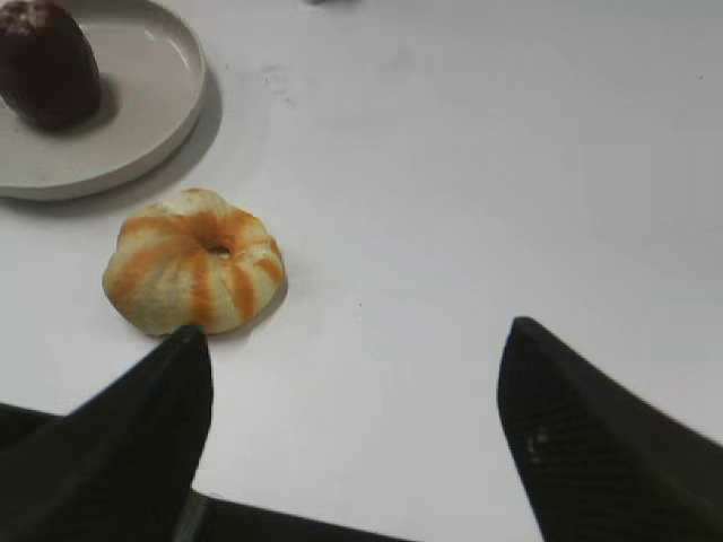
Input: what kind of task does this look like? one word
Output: Pick-and-place
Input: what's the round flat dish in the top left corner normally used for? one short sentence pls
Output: It's normally used for holding or serving food.
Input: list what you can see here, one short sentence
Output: A white table, a light plate with a dark rounded item on it, a bread-like ring with orange-brown stripes, and two dark gripper fingers.
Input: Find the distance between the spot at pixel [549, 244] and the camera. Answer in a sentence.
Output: In this image, the depth of the spot at pixel [549, 244] is roughly 38.2 cm.
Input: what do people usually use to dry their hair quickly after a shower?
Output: A hair dryer
